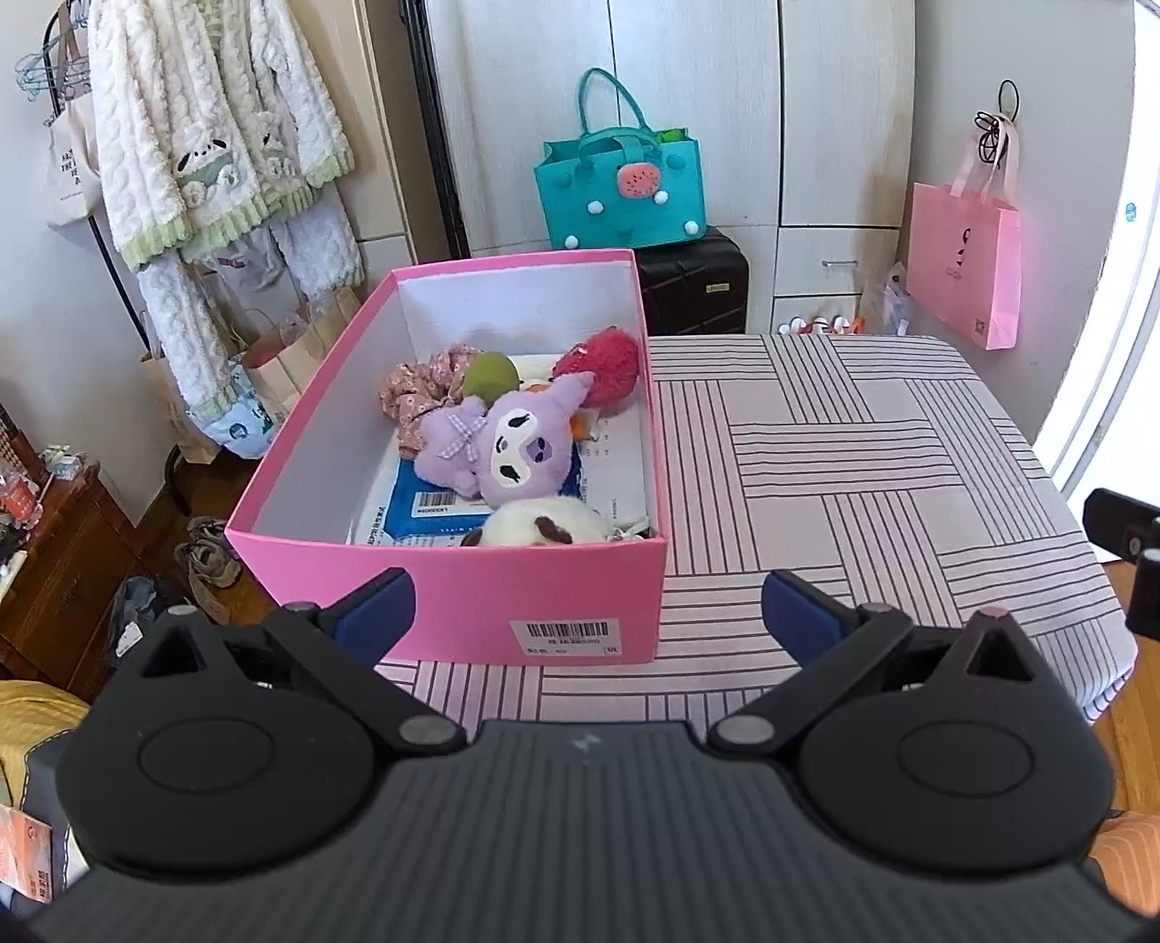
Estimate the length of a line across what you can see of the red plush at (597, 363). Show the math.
Real size ~ 5.6 cm
Opposite edges: (575, 344), (632, 393)
Size in pixels = sqrt((632 - 575)**2 + (393 - 344)**2) = 75 px
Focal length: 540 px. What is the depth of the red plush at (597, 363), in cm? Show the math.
Depth = focal length * real size / size in pixels = 540 * 5.6 / 75 = 40.3 cm
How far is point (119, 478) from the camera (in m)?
1.047
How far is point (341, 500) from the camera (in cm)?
33.2
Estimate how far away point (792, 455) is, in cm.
38.3
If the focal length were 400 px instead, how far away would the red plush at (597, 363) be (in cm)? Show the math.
Depth = focal length * real size / size in pixels = 400 * 5.6 / 75 = 29.9 cm
